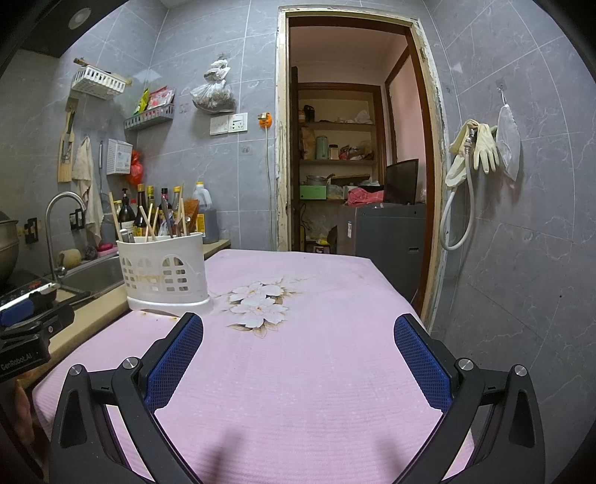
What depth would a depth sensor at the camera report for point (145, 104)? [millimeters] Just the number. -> 748
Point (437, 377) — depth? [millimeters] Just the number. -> 63
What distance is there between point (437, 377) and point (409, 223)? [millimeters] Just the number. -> 1357
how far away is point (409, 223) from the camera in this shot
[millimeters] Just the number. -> 1249
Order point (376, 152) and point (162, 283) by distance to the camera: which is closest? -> point (162, 283)
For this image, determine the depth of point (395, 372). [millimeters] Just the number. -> 204
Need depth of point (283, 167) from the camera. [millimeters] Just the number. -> 888
